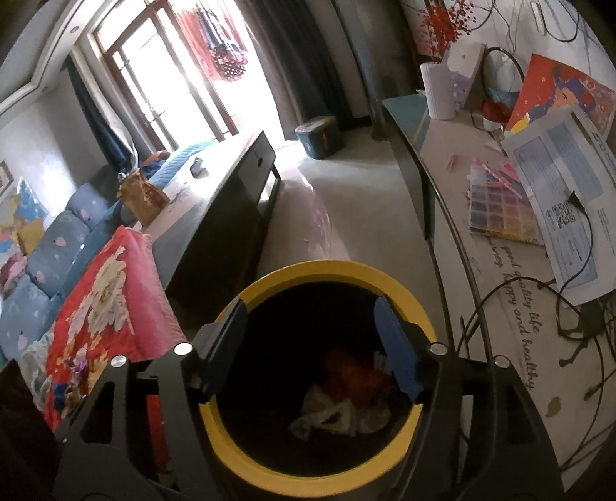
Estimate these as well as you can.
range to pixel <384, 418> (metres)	0.29
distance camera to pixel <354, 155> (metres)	1.52
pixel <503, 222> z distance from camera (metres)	0.28
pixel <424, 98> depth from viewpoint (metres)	0.78
